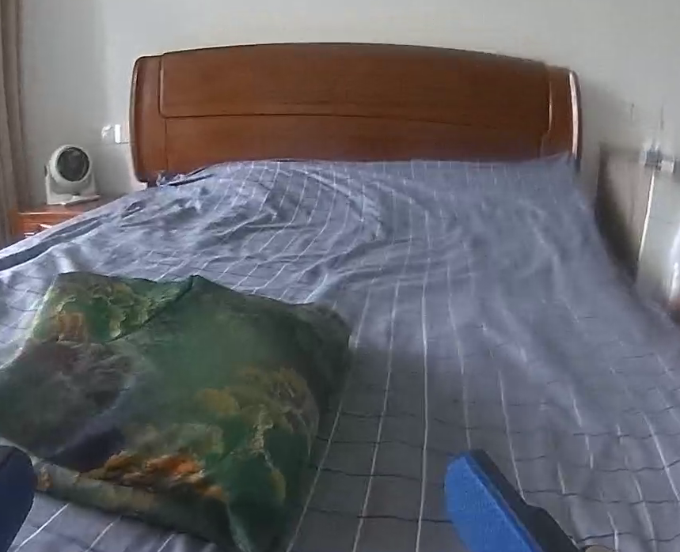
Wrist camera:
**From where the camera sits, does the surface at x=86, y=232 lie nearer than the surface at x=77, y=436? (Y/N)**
N

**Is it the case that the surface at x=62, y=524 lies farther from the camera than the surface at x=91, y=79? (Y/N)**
N

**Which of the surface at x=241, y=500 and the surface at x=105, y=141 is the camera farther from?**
the surface at x=105, y=141

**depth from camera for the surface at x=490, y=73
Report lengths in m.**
1.72 m

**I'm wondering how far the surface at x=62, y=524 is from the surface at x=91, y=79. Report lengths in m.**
2.14 m

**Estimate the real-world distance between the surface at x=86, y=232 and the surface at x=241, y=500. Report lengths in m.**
1.12 m

